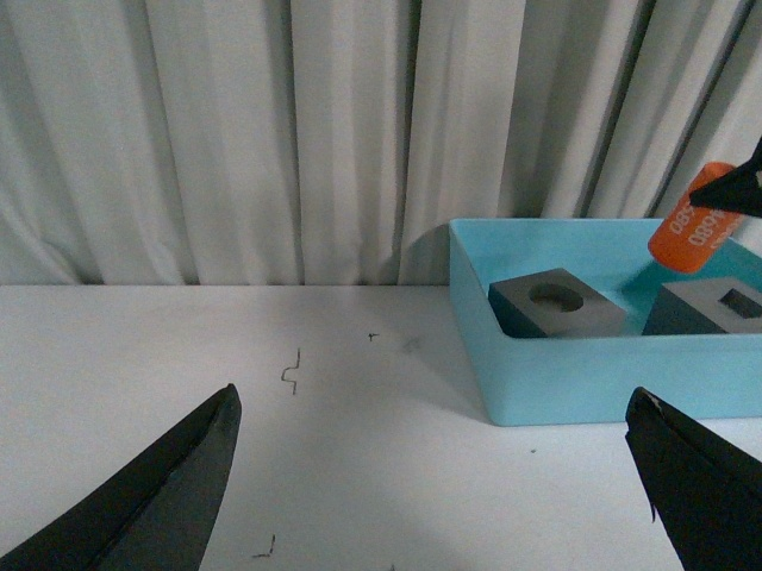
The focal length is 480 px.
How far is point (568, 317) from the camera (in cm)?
42.1
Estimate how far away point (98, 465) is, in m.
0.378
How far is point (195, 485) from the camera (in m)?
0.081
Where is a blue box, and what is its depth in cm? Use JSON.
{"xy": [536, 381], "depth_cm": 38.2}
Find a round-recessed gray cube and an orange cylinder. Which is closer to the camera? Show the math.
Round-recessed gray cube: pixel (545, 303), depth: about 45.6 cm
Orange cylinder: pixel (692, 232), depth: about 35.7 cm
Depths: 35.7 < 45.6
Closer: orange cylinder
